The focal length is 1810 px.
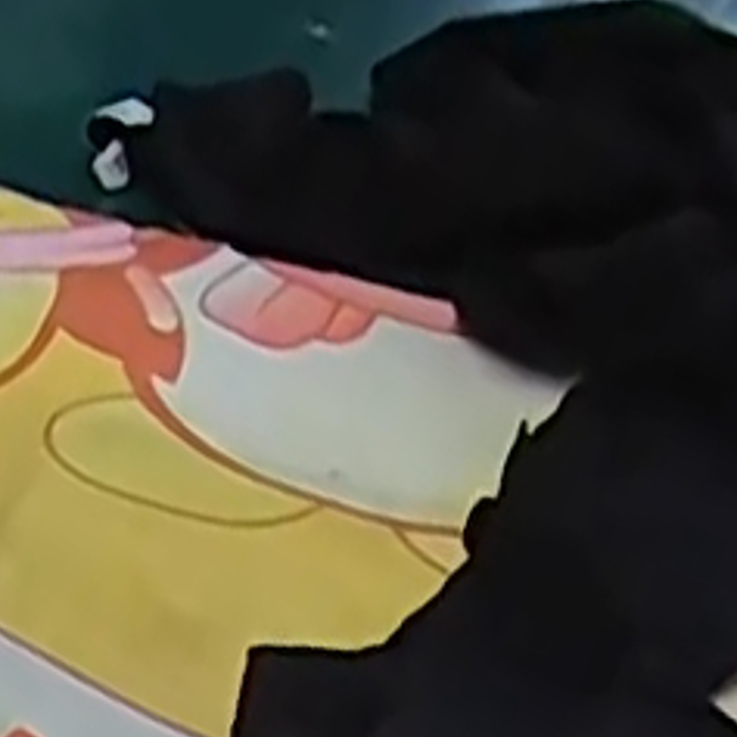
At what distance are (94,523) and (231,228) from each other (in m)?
0.143

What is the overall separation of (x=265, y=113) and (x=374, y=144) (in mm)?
47

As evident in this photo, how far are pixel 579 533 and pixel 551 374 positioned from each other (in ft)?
0.291

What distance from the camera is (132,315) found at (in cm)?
51.7

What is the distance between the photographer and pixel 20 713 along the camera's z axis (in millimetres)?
379

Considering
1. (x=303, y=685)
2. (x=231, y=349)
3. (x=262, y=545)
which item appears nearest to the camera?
(x=303, y=685)

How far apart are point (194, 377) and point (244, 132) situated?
0.116 meters

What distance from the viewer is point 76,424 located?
18.57 inches

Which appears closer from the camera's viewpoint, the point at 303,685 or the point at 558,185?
the point at 303,685

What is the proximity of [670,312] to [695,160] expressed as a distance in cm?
6.1

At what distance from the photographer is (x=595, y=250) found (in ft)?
1.679

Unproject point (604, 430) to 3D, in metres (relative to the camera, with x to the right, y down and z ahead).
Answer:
(0.059, 0.016, 0.465)

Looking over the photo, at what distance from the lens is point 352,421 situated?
0.475 meters

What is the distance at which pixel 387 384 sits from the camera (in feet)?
1.627

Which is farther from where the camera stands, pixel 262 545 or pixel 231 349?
pixel 231 349

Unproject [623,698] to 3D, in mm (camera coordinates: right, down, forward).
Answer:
(54, 70, 388)

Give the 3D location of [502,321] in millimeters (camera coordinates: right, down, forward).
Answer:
(36, -13, 505)

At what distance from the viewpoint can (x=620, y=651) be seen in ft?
1.293

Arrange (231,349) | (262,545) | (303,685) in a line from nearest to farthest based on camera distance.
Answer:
(303,685) < (262,545) < (231,349)

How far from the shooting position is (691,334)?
0.490 m

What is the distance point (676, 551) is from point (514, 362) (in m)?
0.101

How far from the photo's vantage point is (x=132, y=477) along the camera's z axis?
457 millimetres
